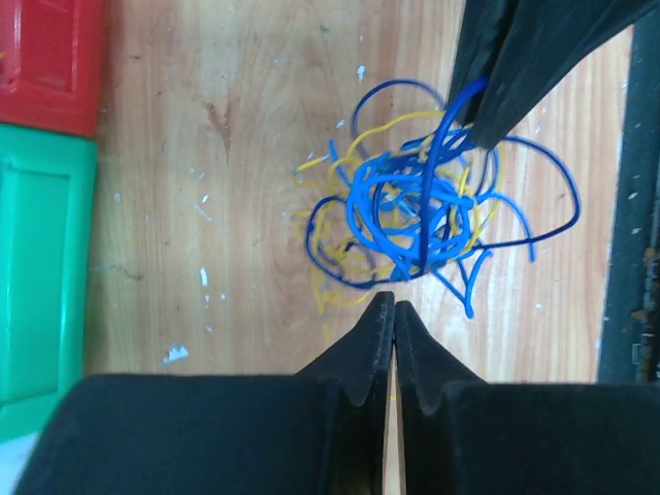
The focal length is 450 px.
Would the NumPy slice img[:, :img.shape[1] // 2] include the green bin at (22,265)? Yes.
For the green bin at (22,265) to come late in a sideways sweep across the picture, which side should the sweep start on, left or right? Right.
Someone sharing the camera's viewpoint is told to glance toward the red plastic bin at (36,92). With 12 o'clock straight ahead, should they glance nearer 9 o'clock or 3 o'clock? 9 o'clock.
